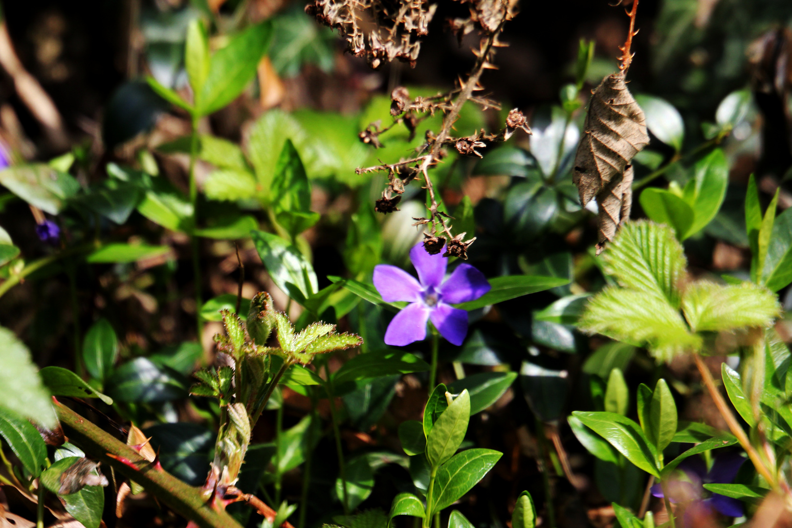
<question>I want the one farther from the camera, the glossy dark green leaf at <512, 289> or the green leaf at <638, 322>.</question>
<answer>glossy dark green leaf</answer>
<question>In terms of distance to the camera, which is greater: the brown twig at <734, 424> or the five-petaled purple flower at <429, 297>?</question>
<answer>five-petaled purple flower</answer>
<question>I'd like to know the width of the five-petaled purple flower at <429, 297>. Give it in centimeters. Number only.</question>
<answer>3.4</answer>
